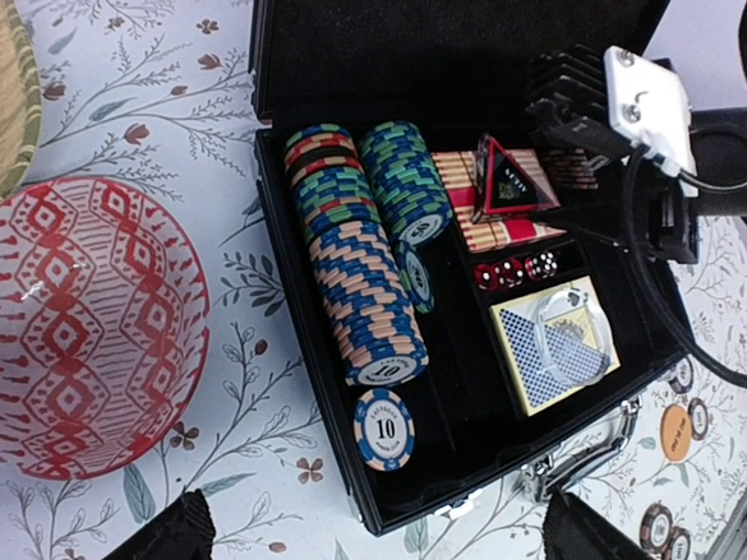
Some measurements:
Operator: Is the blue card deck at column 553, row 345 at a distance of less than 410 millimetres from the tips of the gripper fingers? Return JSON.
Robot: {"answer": true}
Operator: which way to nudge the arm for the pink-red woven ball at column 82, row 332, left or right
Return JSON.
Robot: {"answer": "left"}
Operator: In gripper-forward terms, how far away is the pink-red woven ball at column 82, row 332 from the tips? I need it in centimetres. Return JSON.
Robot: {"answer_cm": 8.4}
